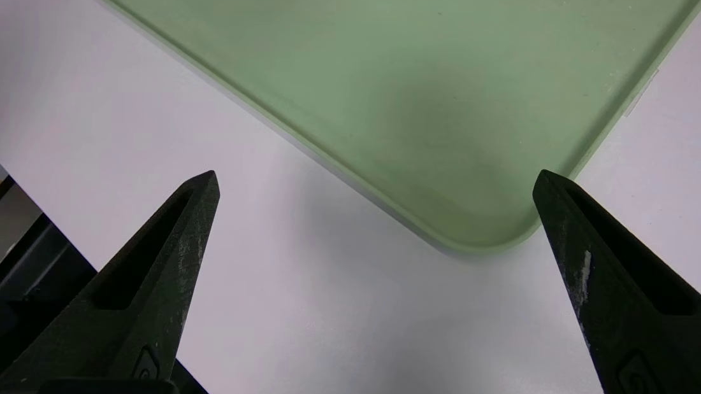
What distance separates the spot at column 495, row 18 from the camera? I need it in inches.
around 9.5 in
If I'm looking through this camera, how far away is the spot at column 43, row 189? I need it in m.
around 0.281 m
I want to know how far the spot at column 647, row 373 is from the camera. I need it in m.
around 0.070 m
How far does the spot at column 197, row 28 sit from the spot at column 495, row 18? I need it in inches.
around 7.7 in
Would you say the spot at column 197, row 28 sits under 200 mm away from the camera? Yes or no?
no
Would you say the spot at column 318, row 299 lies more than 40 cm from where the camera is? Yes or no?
no
